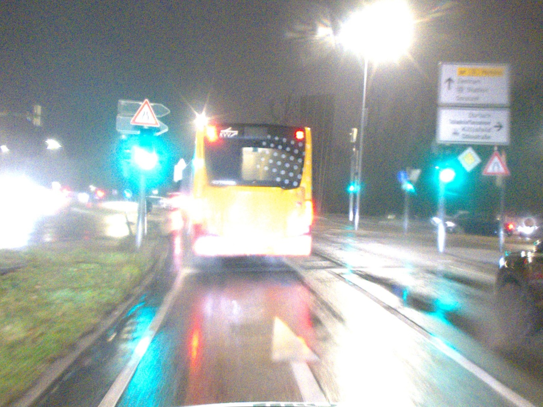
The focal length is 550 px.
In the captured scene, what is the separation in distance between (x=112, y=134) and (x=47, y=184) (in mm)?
10270

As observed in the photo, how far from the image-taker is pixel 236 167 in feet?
36.0

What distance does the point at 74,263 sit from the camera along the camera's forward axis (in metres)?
11.0

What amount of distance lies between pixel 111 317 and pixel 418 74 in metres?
14.0

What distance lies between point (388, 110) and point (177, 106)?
6836mm

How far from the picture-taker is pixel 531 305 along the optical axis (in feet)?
20.2

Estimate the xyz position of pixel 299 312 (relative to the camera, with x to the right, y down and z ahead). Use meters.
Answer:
(0.56, 2.11, 11.10)

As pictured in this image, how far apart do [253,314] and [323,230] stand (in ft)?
7.06

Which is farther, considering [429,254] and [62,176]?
[429,254]

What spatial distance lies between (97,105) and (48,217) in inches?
393

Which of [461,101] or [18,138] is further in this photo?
[461,101]

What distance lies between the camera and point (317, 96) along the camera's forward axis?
58.8 m

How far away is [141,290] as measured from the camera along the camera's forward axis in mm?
8961

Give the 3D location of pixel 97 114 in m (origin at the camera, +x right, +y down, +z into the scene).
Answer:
(-5.03, -2.46, 15.78)

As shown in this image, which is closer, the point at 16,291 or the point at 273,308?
the point at 16,291

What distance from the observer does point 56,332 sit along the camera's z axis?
5.81 meters

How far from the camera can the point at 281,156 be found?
36.7 feet

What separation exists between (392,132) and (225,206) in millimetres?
8845

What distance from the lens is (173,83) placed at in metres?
16.1

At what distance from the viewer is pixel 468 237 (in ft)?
92.6

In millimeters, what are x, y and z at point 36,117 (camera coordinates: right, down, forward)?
(-14033, -4909, 32554)

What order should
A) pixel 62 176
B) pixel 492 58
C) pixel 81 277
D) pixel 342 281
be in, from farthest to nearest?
1. pixel 342 281
2. pixel 81 277
3. pixel 62 176
4. pixel 492 58

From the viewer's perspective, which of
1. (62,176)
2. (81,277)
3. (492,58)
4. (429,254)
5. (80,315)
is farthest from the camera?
(429,254)
